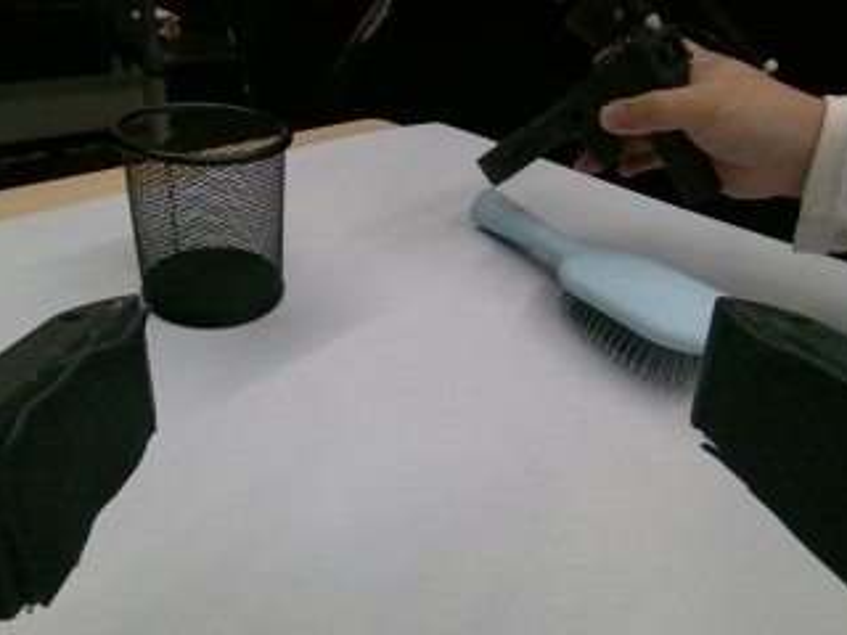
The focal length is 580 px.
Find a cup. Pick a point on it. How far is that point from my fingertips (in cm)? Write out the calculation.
Where the fingertips would meet: pixel (436, 327), depth ≈ 11.2 cm
Cup: pixel (213, 273), depth ≈ 30.1 cm
Forward = object depth − fingertip depth = 30.1 − 11.2 = 18.9 cm
Right of the fingertips ≈ -10.0 cm
Down from the fingertips ≈ -2.5 cm
Total distance = √(forward² + right² + down²) = √(18.9² + (-10.0)² + (-2.5)²) = 21.5 cm
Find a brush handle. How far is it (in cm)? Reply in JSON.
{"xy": [501, 215], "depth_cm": 43.1}
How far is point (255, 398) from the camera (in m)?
0.279
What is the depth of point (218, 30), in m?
2.079
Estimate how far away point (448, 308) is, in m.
0.363
